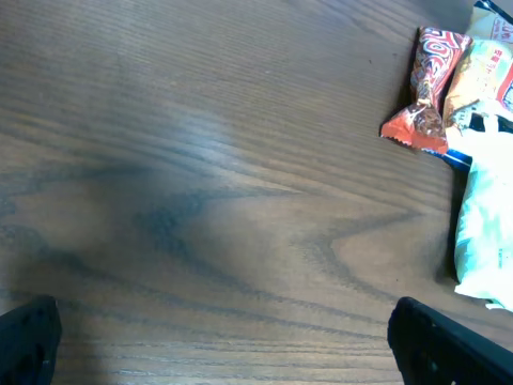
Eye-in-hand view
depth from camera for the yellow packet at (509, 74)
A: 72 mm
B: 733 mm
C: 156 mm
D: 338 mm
D
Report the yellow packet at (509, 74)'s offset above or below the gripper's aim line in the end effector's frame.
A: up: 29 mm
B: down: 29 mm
A
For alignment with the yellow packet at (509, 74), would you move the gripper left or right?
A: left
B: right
B
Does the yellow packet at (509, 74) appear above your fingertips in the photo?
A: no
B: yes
B
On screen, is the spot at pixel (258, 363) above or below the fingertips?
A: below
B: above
A
